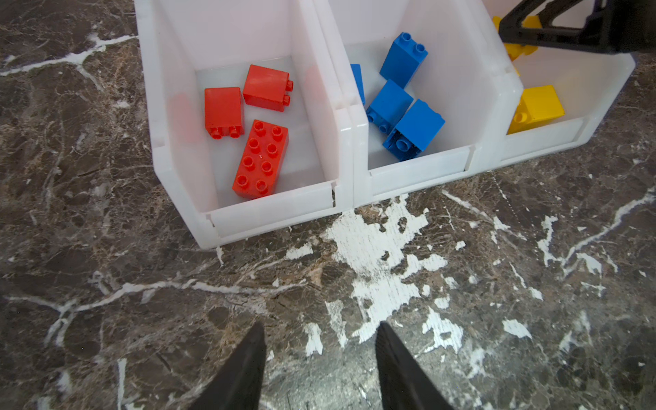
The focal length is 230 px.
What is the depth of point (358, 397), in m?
0.185
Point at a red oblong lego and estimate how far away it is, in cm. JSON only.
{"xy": [258, 171], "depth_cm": 19.9}
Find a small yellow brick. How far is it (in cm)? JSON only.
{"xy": [541, 107], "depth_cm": 22.1}
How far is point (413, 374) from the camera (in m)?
0.066
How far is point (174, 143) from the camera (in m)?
0.141
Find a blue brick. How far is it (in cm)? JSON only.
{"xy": [406, 54], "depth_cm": 21.4}
